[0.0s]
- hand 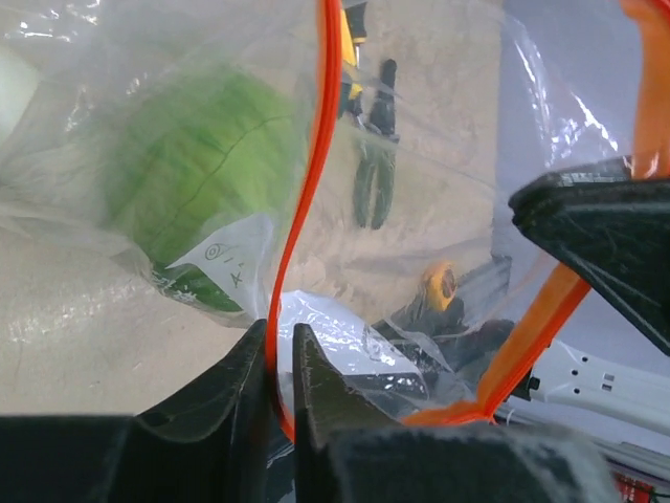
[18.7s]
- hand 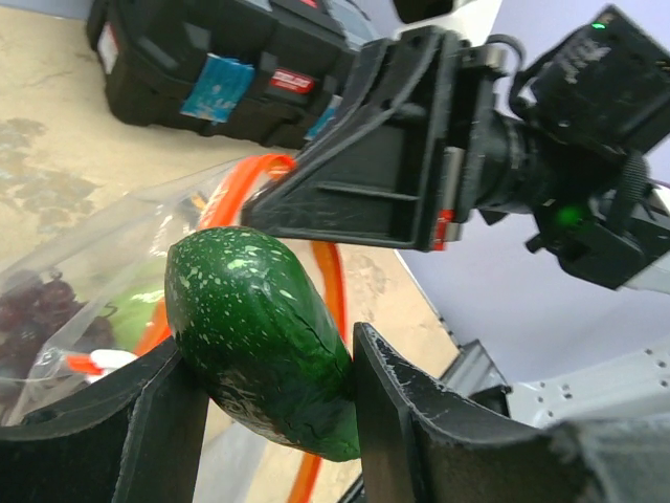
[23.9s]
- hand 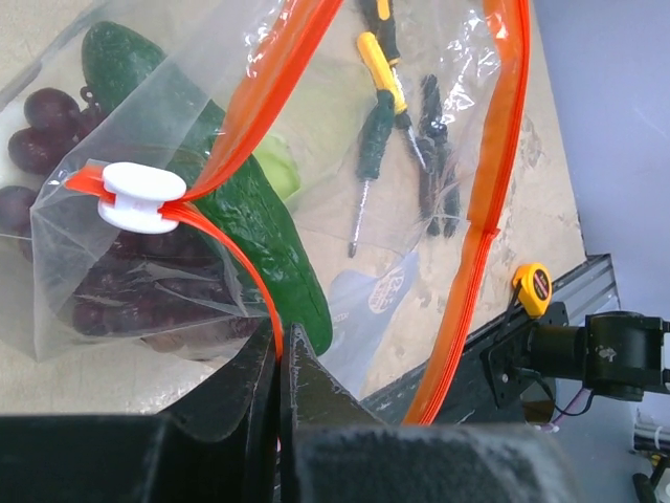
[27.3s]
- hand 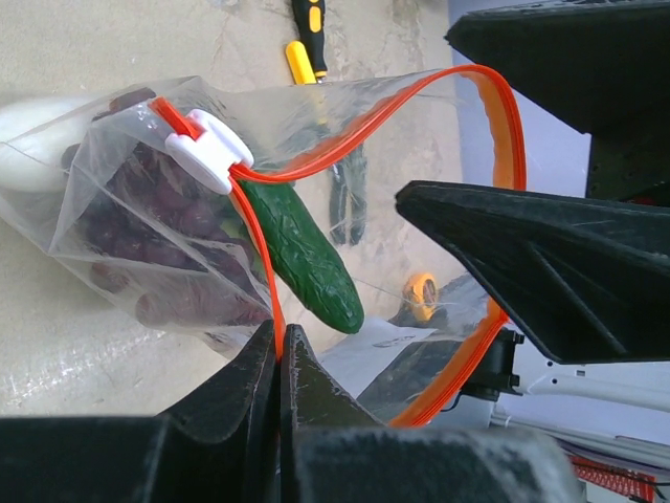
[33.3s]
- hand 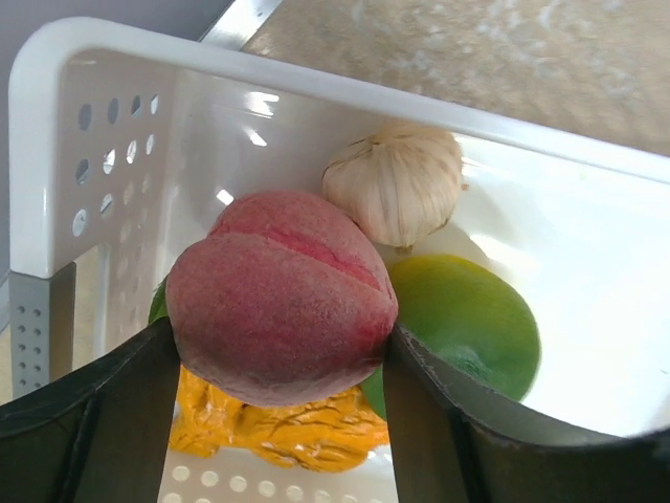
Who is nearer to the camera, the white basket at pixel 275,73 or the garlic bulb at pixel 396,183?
the white basket
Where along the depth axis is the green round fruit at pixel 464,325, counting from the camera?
~15.9 cm
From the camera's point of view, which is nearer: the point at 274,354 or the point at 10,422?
the point at 10,422
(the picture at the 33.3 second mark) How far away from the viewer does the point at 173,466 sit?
~22.4 cm
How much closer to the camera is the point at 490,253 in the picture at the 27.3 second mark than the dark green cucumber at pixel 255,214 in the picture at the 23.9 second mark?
3.6 cm
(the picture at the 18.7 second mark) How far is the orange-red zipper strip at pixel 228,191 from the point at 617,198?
~22.6 cm
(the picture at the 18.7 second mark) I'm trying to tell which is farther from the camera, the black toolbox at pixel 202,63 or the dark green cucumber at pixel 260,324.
the black toolbox
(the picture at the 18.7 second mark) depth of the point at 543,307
~79.7 cm
